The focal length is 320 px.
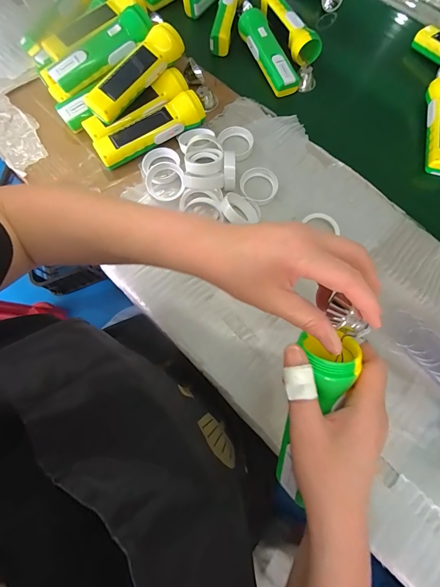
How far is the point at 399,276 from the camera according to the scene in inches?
15.65

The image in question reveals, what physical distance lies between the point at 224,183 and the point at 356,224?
0.618 ft

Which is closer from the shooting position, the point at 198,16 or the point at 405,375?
the point at 405,375

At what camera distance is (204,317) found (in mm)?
395

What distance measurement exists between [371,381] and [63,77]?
1.739 feet

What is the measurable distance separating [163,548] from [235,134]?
46.2 cm

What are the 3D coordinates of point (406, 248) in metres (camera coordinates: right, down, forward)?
(0.250, -0.062, 0.405)

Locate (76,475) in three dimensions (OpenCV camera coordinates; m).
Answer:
(-0.071, 0.089, 0.180)

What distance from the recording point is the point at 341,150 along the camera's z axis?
46.8 centimetres

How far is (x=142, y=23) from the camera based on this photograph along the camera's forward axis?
0.42 metres

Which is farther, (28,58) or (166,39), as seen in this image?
(28,58)

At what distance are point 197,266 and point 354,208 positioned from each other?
0.948 feet

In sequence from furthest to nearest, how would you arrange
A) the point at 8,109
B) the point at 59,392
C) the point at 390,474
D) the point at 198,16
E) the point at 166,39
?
the point at 198,16 > the point at 8,109 > the point at 166,39 > the point at 390,474 > the point at 59,392

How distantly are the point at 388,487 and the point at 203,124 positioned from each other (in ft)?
1.67

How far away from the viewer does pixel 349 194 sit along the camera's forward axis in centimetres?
42.8

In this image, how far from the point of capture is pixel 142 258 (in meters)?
0.27

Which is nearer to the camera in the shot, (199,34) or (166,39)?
(166,39)

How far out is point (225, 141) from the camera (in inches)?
17.95

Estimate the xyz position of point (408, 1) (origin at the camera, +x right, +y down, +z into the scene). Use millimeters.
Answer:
(386, -596, 540)

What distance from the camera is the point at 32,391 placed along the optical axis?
190 mm

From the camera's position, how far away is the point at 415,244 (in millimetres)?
409

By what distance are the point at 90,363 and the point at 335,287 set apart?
0.17 m

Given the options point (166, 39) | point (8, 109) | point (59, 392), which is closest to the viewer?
point (59, 392)
